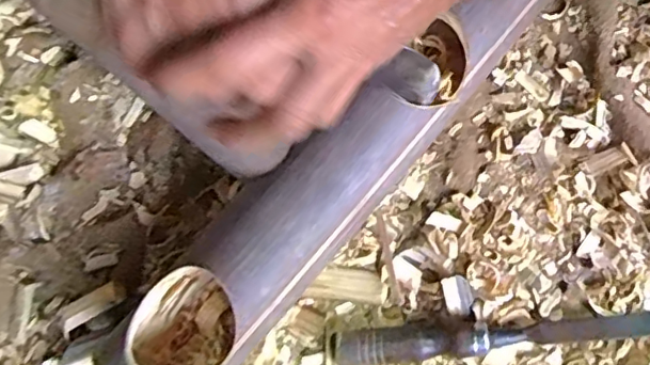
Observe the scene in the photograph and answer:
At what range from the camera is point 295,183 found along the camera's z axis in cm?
41.5

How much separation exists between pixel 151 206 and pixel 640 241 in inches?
14.91

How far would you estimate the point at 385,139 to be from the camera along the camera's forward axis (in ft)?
1.350

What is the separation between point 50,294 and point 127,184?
0.095 meters

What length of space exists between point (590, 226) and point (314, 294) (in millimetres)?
217

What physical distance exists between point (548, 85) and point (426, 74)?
0.450 feet

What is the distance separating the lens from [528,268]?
17.44 inches

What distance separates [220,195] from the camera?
19.70 inches

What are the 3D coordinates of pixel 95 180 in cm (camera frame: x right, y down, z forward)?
(-17.5, -0.5, 52.1)

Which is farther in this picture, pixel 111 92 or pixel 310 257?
pixel 111 92

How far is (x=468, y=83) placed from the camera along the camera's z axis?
0.419 meters

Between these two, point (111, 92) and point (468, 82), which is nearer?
point (468, 82)

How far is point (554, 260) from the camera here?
0.442 metres

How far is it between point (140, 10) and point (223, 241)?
7.21 inches

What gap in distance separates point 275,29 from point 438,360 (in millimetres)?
287

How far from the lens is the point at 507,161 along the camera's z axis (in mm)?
459

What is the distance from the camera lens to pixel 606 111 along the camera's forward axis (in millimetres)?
437

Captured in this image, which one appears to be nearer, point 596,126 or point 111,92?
point 596,126

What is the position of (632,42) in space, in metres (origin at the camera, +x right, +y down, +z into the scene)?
(0.252, -0.113, 0.442)

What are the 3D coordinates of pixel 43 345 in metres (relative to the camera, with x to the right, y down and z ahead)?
(-0.200, 0.115, 0.512)

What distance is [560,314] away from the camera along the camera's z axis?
1.419ft
